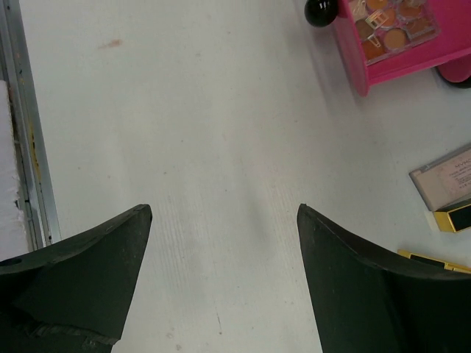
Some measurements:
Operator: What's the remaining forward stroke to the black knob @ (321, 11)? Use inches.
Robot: About 7.7 inches, forward only.
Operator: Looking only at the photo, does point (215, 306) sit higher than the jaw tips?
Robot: No.
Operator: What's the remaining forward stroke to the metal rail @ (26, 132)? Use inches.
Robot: About 7.1 inches, forward only.
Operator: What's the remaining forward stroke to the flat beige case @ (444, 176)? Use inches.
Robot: About 4.4 inches, forward only.
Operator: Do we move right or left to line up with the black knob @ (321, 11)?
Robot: Right, judging by the image.
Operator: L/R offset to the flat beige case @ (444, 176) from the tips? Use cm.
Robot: Should be 22.5 centimeters right.
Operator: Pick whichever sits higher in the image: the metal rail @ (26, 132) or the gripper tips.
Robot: In the image, the metal rail @ (26, 132) appears higher than the gripper tips.
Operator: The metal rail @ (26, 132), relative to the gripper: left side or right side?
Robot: Left, that's it.
